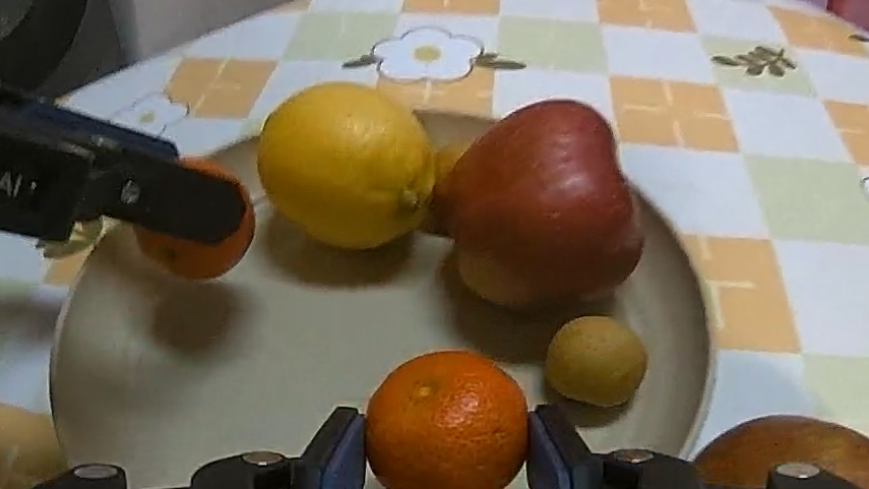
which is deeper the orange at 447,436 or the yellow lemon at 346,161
The yellow lemon.
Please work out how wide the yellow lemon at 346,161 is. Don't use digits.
Fifty-eight millimetres.
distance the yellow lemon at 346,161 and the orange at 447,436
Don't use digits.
One hundred eighteen millimetres.
